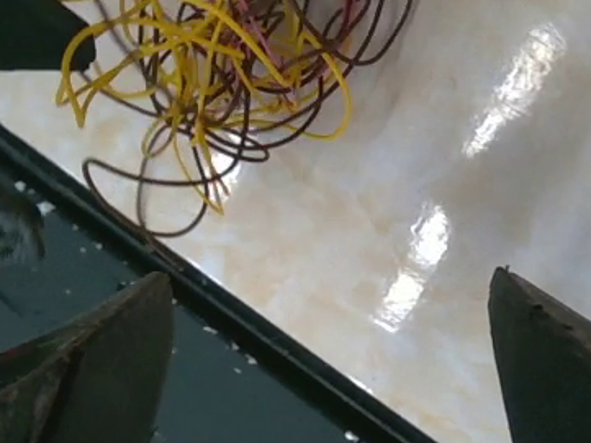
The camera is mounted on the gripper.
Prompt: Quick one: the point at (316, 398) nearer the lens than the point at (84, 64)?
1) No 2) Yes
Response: 1) No

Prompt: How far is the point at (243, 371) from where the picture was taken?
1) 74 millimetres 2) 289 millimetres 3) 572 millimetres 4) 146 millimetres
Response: 2) 289 millimetres

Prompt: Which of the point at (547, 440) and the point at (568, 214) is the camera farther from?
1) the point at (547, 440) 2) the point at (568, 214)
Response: 2) the point at (568, 214)

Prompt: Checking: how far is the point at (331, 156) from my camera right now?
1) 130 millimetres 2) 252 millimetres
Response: 2) 252 millimetres

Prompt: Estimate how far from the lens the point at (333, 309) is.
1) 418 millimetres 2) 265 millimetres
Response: 2) 265 millimetres

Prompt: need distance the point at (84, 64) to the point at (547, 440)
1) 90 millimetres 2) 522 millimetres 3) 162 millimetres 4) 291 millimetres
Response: 3) 162 millimetres

